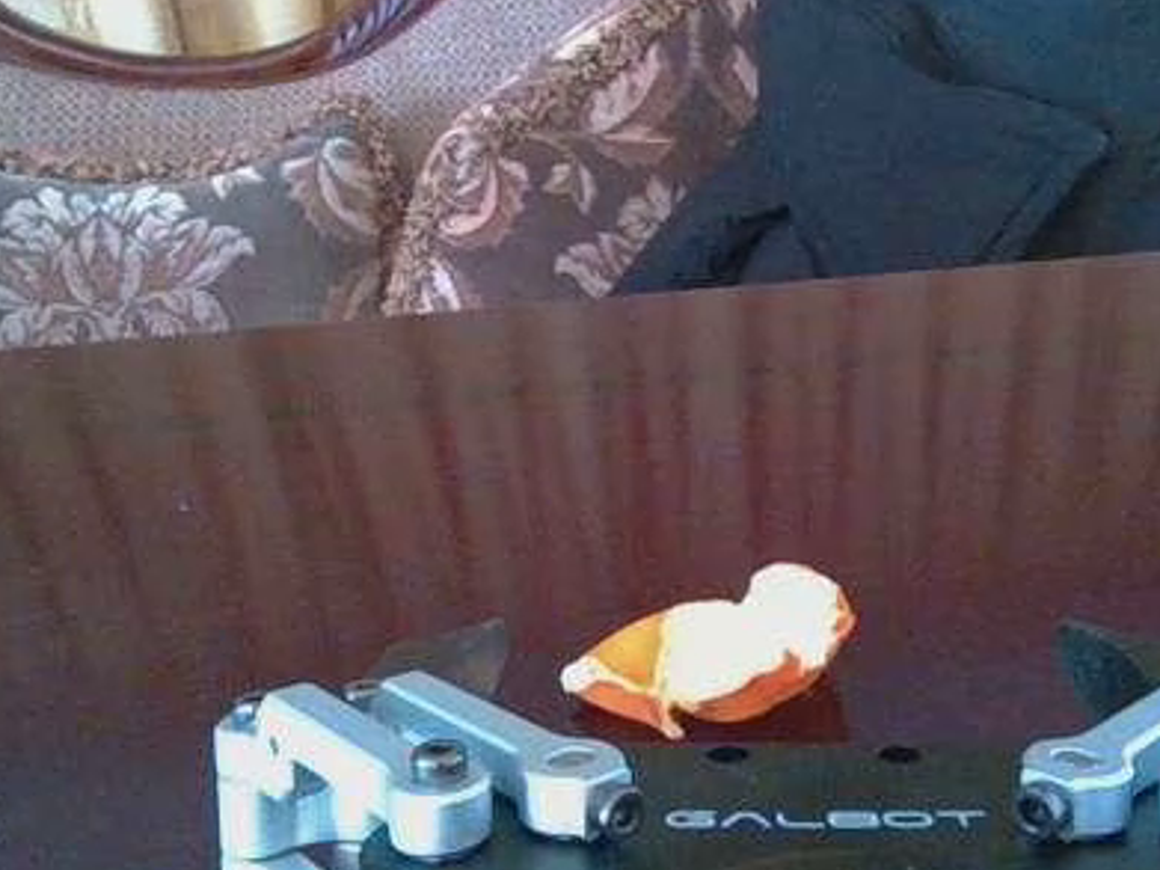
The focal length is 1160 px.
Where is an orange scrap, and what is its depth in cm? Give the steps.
Location: (716, 651)
Edge pixels: (600, 709), (849, 605)
Span in the image = √((849 - 600)² + (709 - 605)²) = 270 px
Actual span ≈ 5.4 cm
Depth = focal length × actual span / span in the image = 1160 × 5.4 / 270 = 23.2 cm
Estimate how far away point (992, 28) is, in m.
0.901
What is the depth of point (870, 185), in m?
0.916
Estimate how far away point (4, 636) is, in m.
0.261
